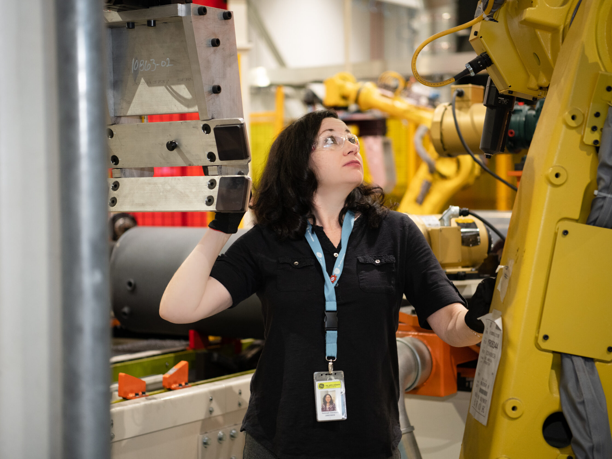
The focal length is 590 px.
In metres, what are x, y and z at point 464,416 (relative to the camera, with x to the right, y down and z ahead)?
(0.60, 0.71, 2.24)

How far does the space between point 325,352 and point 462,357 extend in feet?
3.15

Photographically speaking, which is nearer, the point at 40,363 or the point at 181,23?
the point at 40,363

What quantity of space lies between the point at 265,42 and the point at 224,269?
912 cm

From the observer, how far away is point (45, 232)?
0.70m

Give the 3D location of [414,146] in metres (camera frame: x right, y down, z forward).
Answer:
(1.09, -0.83, 5.96)

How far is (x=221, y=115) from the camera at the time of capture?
4.90ft

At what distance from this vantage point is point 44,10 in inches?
27.2

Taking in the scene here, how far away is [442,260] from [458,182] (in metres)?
3.01

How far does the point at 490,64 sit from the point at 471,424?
36.9 inches

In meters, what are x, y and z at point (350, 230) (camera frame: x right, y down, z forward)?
(0.12, 0.00, 1.62)

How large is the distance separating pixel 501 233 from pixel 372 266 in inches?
62.4

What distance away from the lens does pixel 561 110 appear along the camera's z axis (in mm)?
1375

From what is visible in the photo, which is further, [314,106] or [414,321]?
[314,106]

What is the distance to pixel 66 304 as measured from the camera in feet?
2.20

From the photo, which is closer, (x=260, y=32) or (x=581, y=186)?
(x=581, y=186)

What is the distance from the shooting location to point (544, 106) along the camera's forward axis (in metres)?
1.49

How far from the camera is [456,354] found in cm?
224

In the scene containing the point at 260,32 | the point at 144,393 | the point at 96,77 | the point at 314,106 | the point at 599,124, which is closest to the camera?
the point at 96,77

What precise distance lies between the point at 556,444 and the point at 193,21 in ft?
4.34

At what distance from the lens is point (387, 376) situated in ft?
5.08

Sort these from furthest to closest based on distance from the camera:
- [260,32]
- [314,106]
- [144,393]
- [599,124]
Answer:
1. [260,32]
2. [314,106]
3. [144,393]
4. [599,124]

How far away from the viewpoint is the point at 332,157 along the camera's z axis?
1.66m
